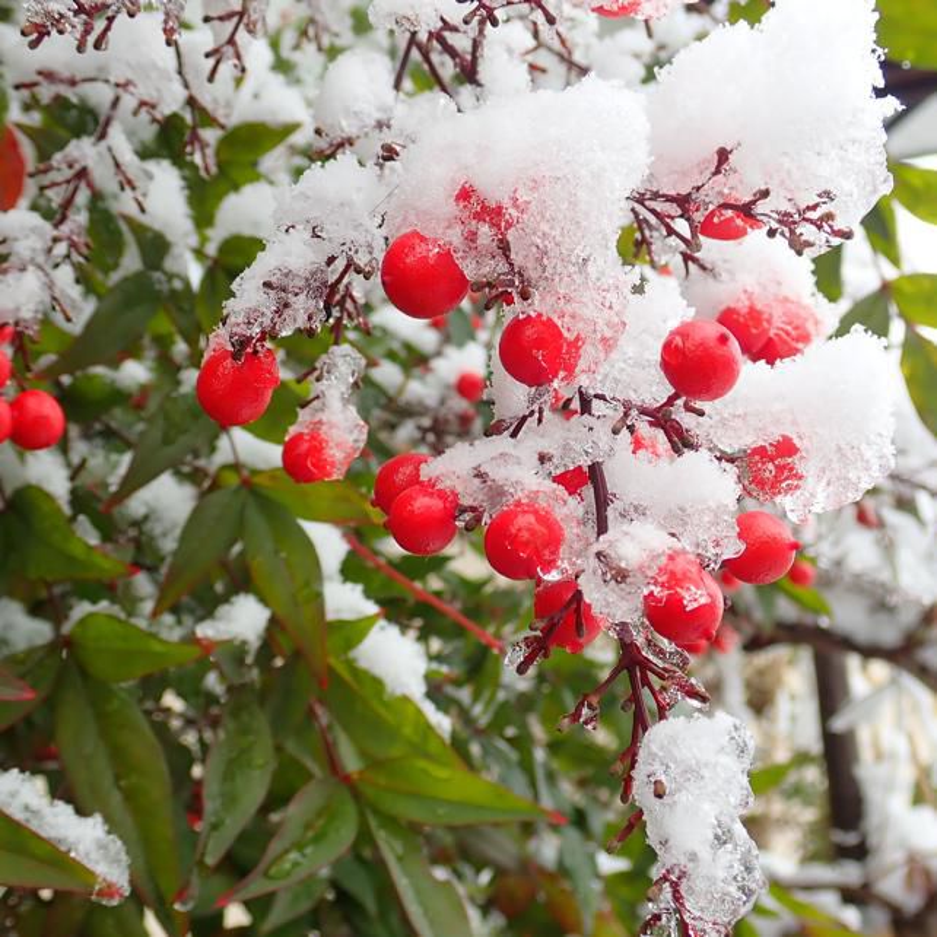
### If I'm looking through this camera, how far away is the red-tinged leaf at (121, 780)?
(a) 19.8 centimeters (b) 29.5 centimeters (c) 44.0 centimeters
a

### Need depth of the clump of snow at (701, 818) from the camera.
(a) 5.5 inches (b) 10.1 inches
a

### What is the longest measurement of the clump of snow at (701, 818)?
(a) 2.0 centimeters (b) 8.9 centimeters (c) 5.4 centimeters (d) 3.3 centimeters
a

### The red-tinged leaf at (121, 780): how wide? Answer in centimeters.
1.2 centimeters.

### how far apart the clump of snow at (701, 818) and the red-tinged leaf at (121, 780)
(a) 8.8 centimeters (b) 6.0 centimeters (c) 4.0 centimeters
a

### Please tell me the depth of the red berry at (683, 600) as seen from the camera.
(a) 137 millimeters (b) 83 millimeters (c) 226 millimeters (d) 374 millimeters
a

